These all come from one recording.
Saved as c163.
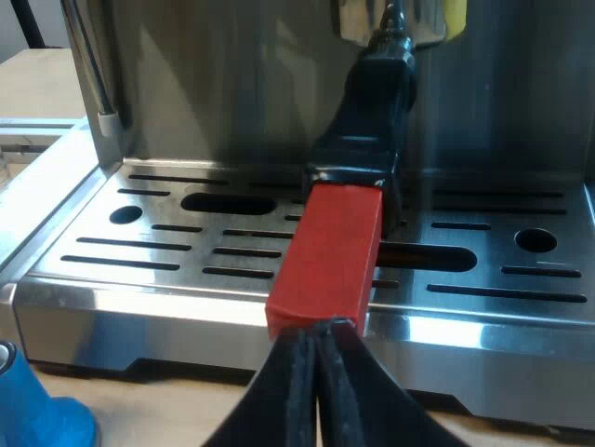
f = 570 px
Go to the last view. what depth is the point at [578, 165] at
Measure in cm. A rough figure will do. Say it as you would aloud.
thirty-one centimetres
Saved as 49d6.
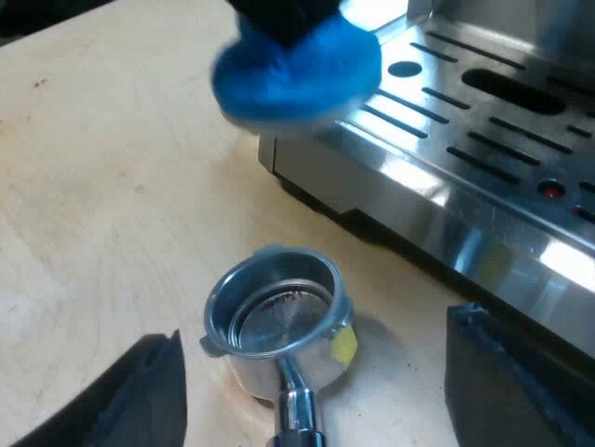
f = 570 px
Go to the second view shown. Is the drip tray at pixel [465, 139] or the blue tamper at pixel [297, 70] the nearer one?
the blue tamper
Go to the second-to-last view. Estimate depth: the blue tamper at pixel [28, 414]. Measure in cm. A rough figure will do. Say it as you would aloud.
twenty-four centimetres
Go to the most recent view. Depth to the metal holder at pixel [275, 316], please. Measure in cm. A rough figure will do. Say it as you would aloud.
twenty-five centimetres
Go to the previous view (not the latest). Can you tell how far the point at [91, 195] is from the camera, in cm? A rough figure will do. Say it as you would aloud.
thirty-five centimetres
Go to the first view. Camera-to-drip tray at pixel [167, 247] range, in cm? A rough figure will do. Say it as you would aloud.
thirty-one centimetres
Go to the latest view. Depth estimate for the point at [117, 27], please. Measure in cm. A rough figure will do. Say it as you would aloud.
fifty-four centimetres
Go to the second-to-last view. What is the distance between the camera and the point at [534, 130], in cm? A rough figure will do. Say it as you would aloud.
thirty-one centimetres
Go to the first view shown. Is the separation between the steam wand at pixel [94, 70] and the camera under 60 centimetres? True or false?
true
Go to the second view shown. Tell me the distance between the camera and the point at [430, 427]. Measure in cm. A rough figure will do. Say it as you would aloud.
twenty-three centimetres
